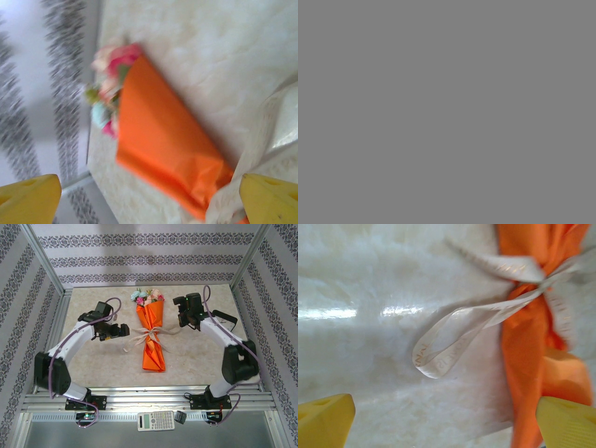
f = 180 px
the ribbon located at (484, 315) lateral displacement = Right 0.051 metres.
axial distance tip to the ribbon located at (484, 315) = 0.160 metres.
